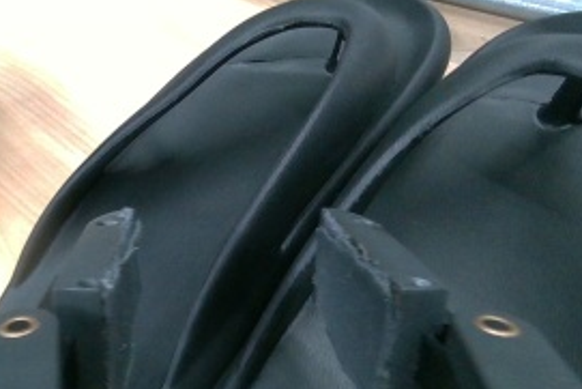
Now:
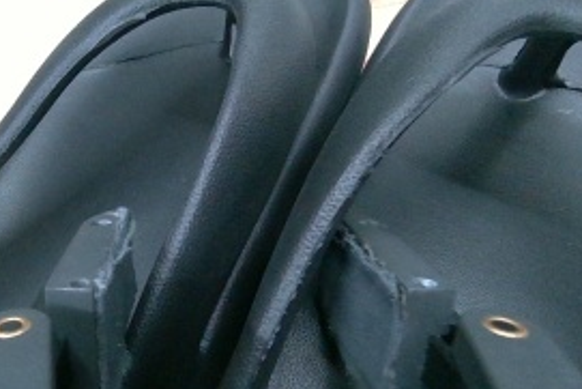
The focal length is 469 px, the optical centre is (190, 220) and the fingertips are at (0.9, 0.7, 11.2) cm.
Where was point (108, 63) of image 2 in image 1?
[246, 61]
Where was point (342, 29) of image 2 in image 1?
[424, 59]
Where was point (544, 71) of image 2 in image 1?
[572, 110]
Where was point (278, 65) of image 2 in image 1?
[367, 71]
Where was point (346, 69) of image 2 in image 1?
[419, 86]
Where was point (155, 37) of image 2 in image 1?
[286, 46]
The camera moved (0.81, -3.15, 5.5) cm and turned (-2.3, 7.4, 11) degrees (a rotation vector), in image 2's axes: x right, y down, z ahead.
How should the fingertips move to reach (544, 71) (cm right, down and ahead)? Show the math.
Same point in image 1: (572, 110)
Lens distortion: small
Corrected for the turn = (572, 110) rotated by (2.3, -7.4, -11) degrees = (458, 40)
Parallax in x = 458 - 544 = -86 px
Pixels from centre = 458 - 190 = 268 px
Depth = (focal length × move right - pixels from centre × move ahead) / parallax = (469 × 0.81 - 268 × 5.5) / (-86) = (379.89 - 1474) / (-86) = -1094.11 / (-86) = 12.7 cm
Right of the camera = (x - centre x) × depth / focal length = (544 - 190) × 12.7 / 469 = 9.6 cm
Down from the camera = (y - centre y) × depth / focal length = (71 - 220) × 12.7 / 469 = -4.0 cm
From the fingertips = (right, down, depth) - fingertips = (9.6, -4.0, 12.7) - (0.9, 0.7, 11.2) = (8.7, -4.7, 1.5) cm
Is that point where the fingertips would close? no
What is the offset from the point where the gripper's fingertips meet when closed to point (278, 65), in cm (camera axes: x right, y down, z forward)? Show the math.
Same point in image 1: (367, 71)
Lens distortion: small, but the parallax is too slight for a reliable depth
Depth ≈ 10.2 cm
Right of the camera = (x - centre x) × depth / focal length = (278 - 190) × 10.2 / 469 = 1.9 cm
Down from the camera = (y - centre y) × depth / focal length = (65 - 220) × 10.2 / 469 = -3.4 cm
From the fingertips = (right, down, depth) - fingertips = (1.9, -3.4, 10.2) - (0.9, 0.7, 11.2) = (1.0, -4.1, -1.0) cm
Is that point where the fingertips would close? no
